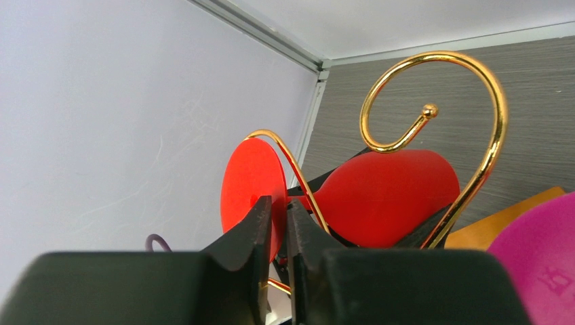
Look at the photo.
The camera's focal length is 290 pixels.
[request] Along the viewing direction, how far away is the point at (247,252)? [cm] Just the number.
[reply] 7.6
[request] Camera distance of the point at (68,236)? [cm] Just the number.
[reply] 52.3
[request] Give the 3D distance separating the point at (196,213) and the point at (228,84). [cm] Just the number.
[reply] 29.7
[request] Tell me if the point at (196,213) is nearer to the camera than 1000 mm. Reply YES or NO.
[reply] YES.
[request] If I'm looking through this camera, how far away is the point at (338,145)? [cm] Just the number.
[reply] 61.9
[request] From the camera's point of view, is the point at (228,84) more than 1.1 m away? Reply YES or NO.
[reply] NO.
